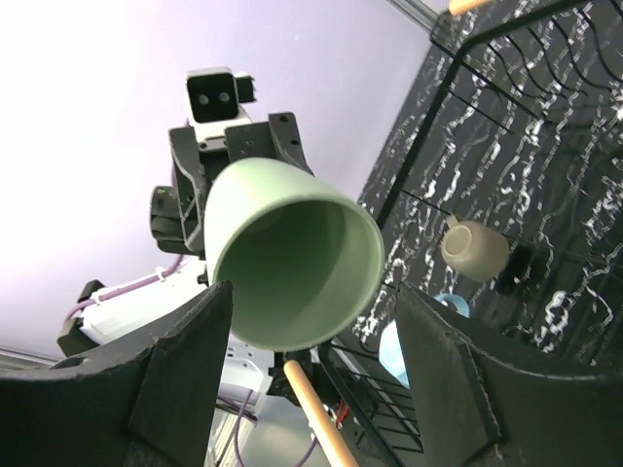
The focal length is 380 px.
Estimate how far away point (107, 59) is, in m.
0.703
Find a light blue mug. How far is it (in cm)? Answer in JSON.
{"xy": [390, 354], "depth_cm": 38.5}
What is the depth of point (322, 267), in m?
0.206
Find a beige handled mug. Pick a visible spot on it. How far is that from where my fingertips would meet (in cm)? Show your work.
Where the fingertips would meet: at (310, 287), depth ≈ 14.9 cm
Beige handled mug: at (474, 250), depth ≈ 42.3 cm
Ahead = object depth − fingertip depth = 42.3 − 14.9 = 27.4 cm
Right of the fingertips ≈ 17.9 cm
Down from the fingertips ≈ -0.5 cm
Total distance = √(ahead² + right² + down²) = √(27.4² + 17.9² + (-0.5)²) = 32.7 cm
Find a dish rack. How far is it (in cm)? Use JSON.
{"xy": [516, 151], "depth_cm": 52.3}
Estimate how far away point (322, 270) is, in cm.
20.5
